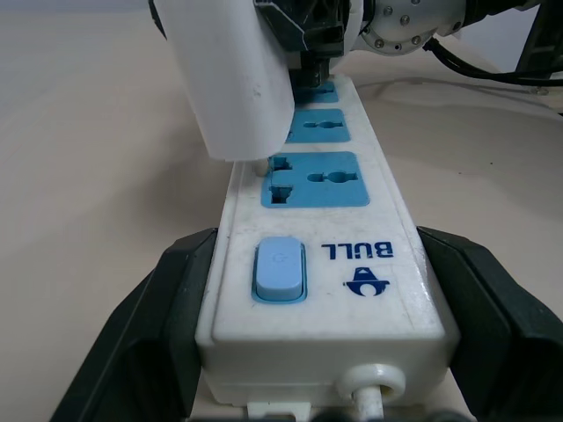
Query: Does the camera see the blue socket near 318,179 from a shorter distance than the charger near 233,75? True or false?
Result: false
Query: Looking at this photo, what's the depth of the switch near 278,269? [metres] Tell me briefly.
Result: The distance between the lens and the switch near 278,269 is 0.081 m.
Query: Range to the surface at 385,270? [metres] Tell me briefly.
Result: The estimated depth of the surface at 385,270 from the camera is 0.085 m.
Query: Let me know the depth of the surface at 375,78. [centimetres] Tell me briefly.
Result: Along the camera's viewing axis, the surface at 375,78 is 29.7 cm out.
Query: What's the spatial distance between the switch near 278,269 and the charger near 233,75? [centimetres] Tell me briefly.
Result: From the switch near 278,269 to the charger near 233,75 it is 4.7 cm.
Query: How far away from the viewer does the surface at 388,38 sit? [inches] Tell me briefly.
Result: The estimated depth of the surface at 388,38 from the camera is 8.9 in.
